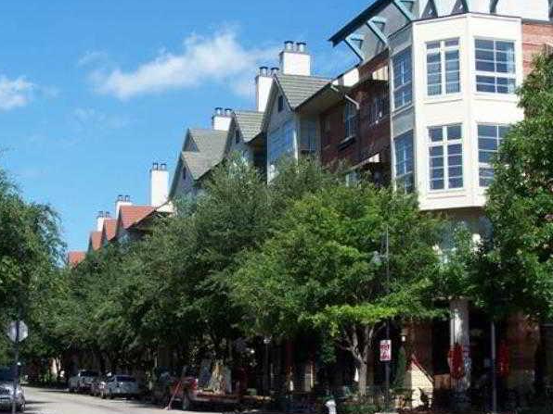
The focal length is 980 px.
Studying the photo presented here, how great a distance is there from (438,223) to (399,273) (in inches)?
95.6

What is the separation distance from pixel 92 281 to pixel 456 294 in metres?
36.9

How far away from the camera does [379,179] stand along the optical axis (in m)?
40.4

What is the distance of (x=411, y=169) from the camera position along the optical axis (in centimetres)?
3756

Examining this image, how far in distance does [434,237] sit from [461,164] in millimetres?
4162

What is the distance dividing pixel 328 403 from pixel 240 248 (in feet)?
26.1

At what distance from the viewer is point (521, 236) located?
27.4 m

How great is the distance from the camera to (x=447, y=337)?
38127 mm

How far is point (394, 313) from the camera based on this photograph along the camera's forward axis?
3019 centimetres

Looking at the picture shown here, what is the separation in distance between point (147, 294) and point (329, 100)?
12388mm

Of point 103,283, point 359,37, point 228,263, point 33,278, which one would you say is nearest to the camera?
point 33,278

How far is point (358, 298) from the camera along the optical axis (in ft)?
104

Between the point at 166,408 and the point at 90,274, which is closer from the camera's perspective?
the point at 166,408

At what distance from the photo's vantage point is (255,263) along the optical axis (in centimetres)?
3259

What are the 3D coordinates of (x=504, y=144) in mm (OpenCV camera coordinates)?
(6862, -1901, 29557)

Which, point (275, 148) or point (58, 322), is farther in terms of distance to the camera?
point (58, 322)

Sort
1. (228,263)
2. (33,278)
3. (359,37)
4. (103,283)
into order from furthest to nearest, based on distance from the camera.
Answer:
(103,283), (359,37), (228,263), (33,278)

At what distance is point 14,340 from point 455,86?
18.3m

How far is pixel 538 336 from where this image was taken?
121 ft

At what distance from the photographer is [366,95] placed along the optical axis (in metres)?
42.2

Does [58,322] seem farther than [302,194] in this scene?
Yes

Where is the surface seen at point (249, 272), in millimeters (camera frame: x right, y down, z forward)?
(-881, 2121, 31540)

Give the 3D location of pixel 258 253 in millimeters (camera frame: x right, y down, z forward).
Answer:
(-642, 1647, 34777)
